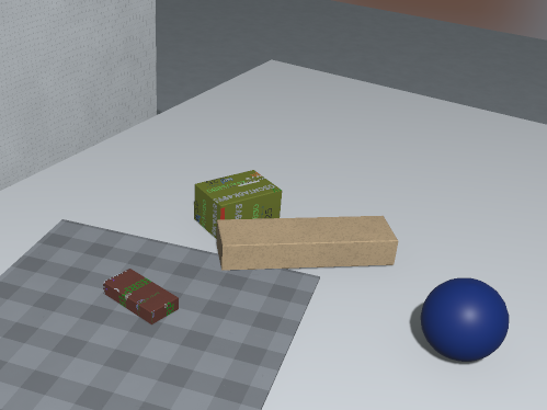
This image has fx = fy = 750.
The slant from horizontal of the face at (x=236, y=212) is 90 deg.
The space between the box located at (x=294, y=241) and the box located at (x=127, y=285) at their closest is 0.072 metres.
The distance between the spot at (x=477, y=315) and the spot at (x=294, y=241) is 0.189 metres.
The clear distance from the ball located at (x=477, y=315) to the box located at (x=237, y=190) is 0.204 metres.
